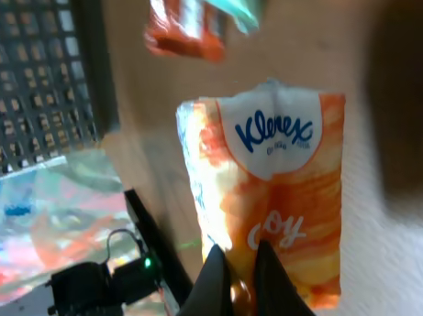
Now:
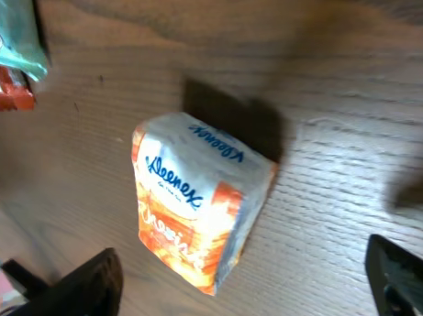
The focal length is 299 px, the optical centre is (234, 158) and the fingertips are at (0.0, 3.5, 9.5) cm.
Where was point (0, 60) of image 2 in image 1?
[219, 3]
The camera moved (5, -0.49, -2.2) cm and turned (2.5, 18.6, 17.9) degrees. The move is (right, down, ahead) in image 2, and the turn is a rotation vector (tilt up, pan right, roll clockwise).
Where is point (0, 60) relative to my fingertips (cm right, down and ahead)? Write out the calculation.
Match in image 1: (219, 3)
Lens distortion: small
With the camera's turn undone = (219, 3) rotated by (-2.5, -18.6, -17.9) degrees = (69, 33)
Shift in x = 69 - 0 = 69 px
Pixels from centre = 69 - 234 = -165 px
Depth = (focal length * move right - pixels from centre * move ahead) / shift = (299 * 5 - (-165) * (-2.2)) / 69 = (1495 - 363) / 69 = 1132 / 69 = 16.4 cm
Right of the camera ~ -13.0 cm
Down from the camera ~ -5.5 cm
Offset = (right, down, depth) - fingertips = (-13.0, -5.5, 16.4) - (0.0, 3.5, 9.5) = (-13.0, -9.0, 6.9) cm
Would closing now pinch that exact spot? no
